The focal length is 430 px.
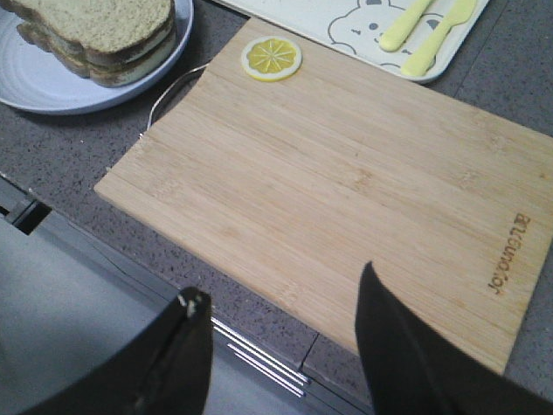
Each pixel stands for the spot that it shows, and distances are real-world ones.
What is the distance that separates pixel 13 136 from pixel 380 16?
384 mm

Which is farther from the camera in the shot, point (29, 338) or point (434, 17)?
point (29, 338)

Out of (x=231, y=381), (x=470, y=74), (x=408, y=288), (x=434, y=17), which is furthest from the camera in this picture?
(x=231, y=381)

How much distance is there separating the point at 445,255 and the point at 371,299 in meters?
0.240

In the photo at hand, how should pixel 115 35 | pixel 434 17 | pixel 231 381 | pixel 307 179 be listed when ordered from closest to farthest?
pixel 307 179
pixel 115 35
pixel 434 17
pixel 231 381

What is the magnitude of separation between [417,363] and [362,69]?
0.368 m

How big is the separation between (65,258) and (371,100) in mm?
1148

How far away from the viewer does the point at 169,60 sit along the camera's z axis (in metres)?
0.396

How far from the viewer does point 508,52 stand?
0.431m

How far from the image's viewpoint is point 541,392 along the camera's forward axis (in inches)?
11.45

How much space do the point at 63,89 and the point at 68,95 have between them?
0.011 metres

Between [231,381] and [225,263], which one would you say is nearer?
[225,263]

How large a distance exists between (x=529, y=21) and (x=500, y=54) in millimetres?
63

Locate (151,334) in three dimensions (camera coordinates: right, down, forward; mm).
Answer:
(-25, 26, 88)

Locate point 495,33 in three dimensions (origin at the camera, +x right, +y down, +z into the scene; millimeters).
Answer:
(225, -179, 444)

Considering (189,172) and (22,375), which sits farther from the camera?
(22,375)

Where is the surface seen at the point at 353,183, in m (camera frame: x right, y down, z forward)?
(0.062, -0.019, 0.349)

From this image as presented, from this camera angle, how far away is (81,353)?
45.04 inches

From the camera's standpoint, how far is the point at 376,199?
1.122 ft

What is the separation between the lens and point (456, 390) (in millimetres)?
67

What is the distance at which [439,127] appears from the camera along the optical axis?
37.1 centimetres

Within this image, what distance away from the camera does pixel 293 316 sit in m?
0.314

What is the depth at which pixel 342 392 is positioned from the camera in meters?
0.301
